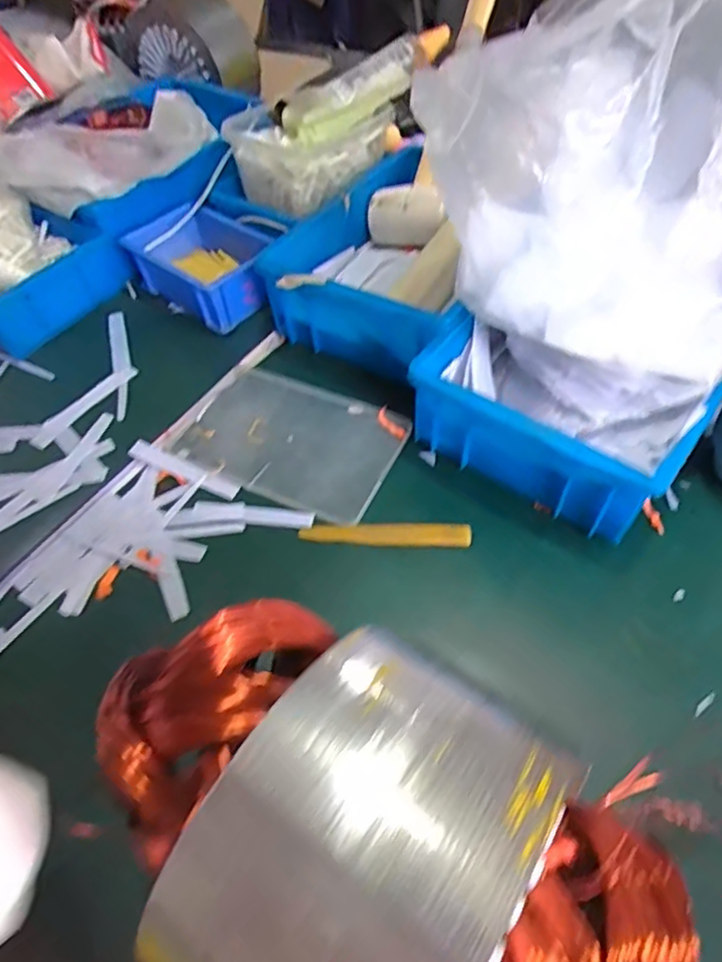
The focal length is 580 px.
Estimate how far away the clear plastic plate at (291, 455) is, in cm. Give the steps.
Opposite edges: (202, 411), (386, 476)
Real size ≈ 16.7 cm
Apparent size = √((386 − 202)² + (476 − 411)²) = 195 px
Depth = focal length × real size ÷ apparent size = 580 × 16.7 ÷ 195 = 49.7 cm
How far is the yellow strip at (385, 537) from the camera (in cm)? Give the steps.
Opposite edges: (297, 536), (472, 536)
Real size ≈ 13.4 cm
Apparent size = 472 − 297 = 175 px
Depth = focal length × real size ÷ apparent size = 580 × 13.4 ÷ 175 = 44.4 cm
